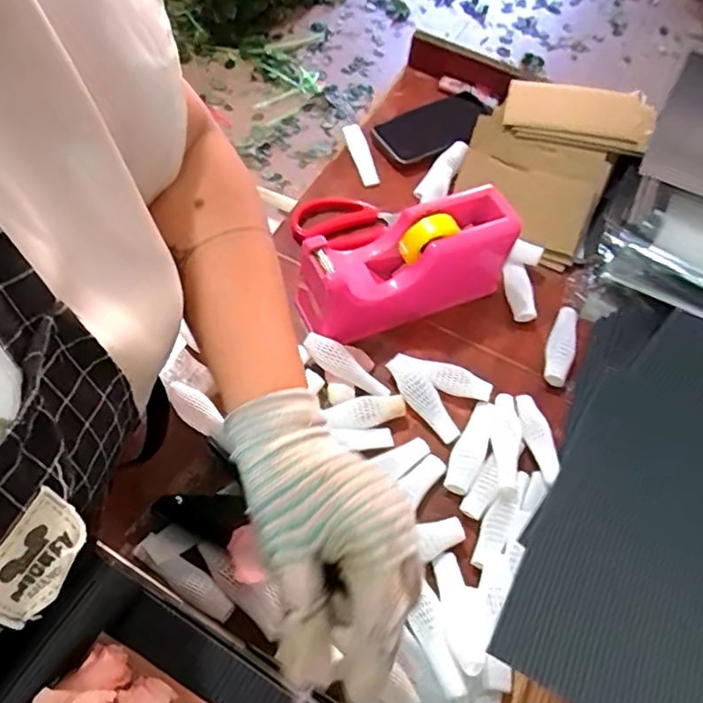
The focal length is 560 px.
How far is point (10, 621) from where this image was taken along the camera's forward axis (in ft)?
0.629

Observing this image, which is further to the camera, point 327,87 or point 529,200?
point 327,87

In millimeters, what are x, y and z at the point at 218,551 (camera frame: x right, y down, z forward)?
(-103, 154, 419)

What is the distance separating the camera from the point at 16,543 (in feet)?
0.600

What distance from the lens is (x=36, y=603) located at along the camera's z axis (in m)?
0.199

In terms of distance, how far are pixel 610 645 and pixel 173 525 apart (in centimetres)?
52.1

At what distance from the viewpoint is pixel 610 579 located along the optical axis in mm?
633

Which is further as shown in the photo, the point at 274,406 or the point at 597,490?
the point at 597,490

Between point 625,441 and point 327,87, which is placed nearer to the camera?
point 625,441

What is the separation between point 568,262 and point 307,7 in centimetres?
212.0

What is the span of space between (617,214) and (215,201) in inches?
16.63

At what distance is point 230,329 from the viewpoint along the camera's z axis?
12.56 inches

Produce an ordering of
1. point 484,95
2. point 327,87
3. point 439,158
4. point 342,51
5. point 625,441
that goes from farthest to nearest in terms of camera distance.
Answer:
point 342,51 → point 327,87 → point 484,95 → point 439,158 → point 625,441

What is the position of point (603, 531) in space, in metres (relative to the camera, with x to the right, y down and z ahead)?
(0.276, 0.199, 0.623)

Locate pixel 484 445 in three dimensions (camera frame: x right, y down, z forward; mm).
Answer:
(113, 81, 484)

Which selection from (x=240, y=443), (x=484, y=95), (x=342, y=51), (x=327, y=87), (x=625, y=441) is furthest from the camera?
(x=342, y=51)

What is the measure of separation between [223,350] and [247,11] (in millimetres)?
2042

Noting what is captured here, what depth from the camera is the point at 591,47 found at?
220.3cm

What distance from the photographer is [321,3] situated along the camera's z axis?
2.259 meters

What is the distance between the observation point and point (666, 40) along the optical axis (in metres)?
2.325

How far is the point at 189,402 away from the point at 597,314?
408 millimetres

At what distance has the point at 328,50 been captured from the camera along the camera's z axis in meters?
2.103

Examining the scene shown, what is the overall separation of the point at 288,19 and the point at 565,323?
2074mm
